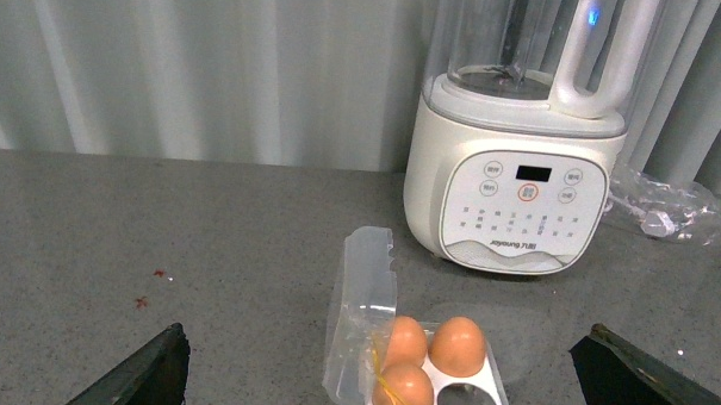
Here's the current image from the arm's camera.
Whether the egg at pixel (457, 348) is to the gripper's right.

Yes.

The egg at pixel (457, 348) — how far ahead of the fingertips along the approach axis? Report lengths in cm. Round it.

19 cm.

